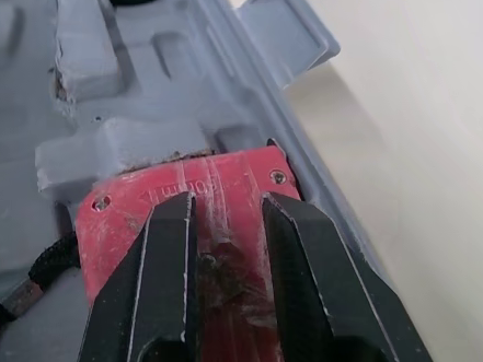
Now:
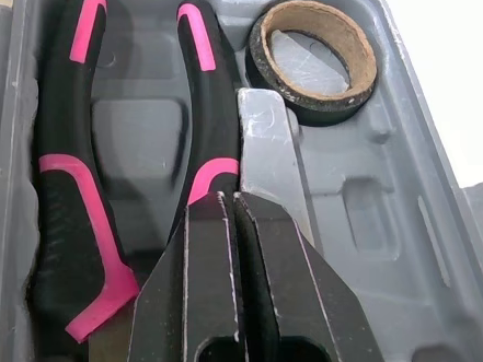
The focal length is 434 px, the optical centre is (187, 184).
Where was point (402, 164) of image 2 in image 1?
[193, 11]
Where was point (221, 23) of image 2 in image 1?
out of view
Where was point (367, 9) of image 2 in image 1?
out of view
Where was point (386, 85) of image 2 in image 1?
out of view
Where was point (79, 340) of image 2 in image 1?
moved
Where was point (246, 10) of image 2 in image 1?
out of view
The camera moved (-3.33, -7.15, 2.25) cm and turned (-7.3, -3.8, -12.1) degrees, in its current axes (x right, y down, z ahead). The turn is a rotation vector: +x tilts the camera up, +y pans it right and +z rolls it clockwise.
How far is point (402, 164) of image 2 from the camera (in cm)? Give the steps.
Match in image 1: (193, 11)
Lens distortion: small
With the camera's turn undone = (193, 11) rotated by (7.3, 3.8, 12.1) degrees = (268, -49)
Parallax in y = -49 - 164 = -213 px
Pixels from centre = -49 - 184 = -233 px
Depth = (focal length * move down - pixels from centre * move ahead) / parallax = (434 * (-7.15) - (-233) * 2.25) / (-213) = (-3103.1 - (-524.25)) / (-213) = -2578.85 / (-213) = 12.1 cm
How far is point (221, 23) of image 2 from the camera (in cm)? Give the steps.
Match in image 1: out of view, so can't triangulate
Depth by eye ≈ 13.9 cm
